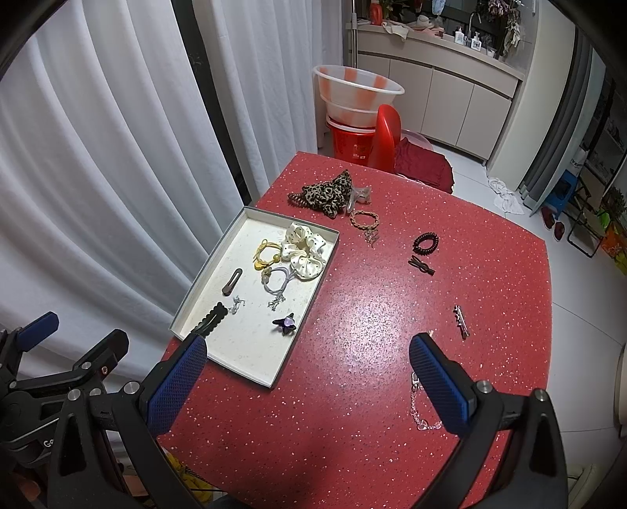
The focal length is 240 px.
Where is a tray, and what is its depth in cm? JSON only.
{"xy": [245, 343], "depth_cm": 37.1}
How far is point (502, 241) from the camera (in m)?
0.431
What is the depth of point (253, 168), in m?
0.736
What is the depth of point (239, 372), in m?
0.321
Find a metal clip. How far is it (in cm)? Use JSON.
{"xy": [455, 308], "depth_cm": 36.8}
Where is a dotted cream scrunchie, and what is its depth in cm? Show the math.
Location: (301, 248)
Endpoints: (281, 243), (325, 261)
Span in pixels = √((325 − 281)² + (261 − 243)²) = 48 px
Physical span ≈ 8.4 cm
Depth = focal length × physical span ÷ span in pixels = 240 × 8.4 ÷ 48 = 42.0 cm
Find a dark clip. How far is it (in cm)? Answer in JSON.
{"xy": [234, 280], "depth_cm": 42.4}
